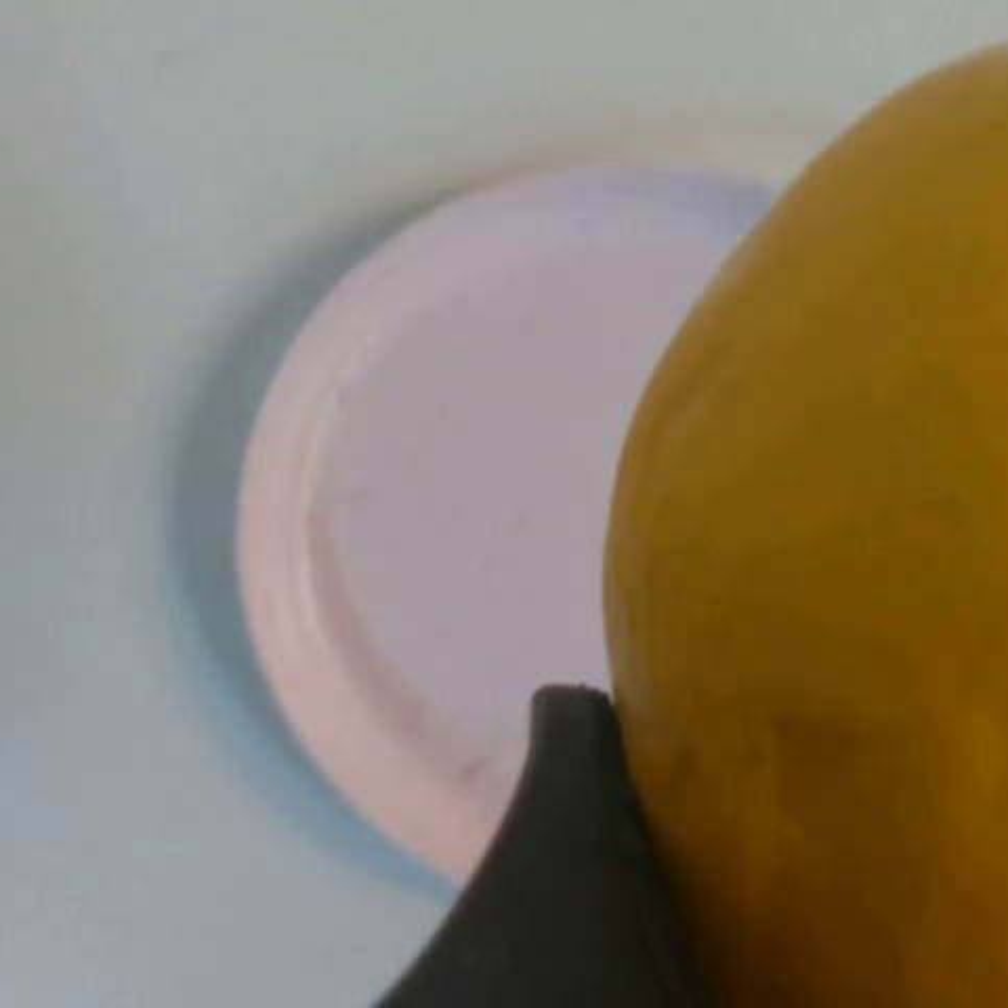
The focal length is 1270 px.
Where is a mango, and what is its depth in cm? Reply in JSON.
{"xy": [891, 544], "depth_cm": 7.8}
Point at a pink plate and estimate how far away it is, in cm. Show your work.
Position in the image: (406, 544)
Edge pixels: (346, 799), (560, 171)
Apparent size = √((560 − 346)² + (799 − 171)²) = 663 px
Physical size ≈ 16.1 cm
Distance from the camera = focal length × physical size ÷ apparent size = 1270 × 16.1 ÷ 663 = 30.8 cm
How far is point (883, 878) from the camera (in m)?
0.076
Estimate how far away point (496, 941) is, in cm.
7.1
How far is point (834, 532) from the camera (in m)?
0.081
